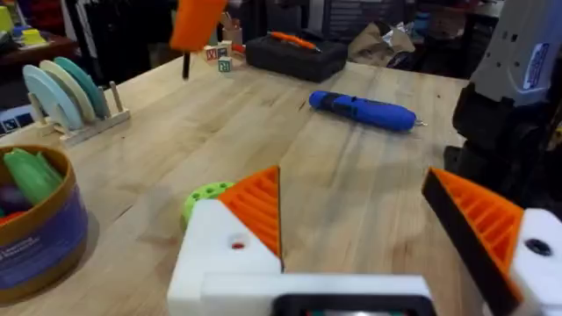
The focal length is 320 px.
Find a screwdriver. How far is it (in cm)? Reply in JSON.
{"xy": [387, 115], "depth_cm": 57.5}
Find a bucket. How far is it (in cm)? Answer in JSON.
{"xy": [44, 235], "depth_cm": 28.0}
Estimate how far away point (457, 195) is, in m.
0.12
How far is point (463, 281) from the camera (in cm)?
33.7
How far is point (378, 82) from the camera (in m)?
0.81
